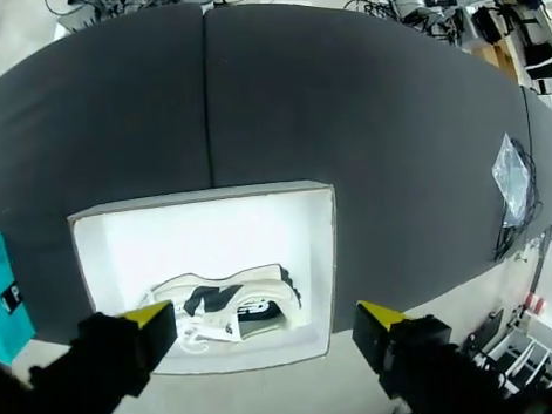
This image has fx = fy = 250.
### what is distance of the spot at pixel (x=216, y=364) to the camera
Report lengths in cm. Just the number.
35

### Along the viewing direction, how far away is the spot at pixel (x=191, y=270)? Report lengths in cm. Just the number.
40

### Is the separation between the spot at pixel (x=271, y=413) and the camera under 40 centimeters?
No

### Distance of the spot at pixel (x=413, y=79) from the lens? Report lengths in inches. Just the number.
17

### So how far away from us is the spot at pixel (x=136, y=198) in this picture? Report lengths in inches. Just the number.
14

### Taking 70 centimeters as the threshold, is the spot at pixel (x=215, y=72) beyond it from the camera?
No

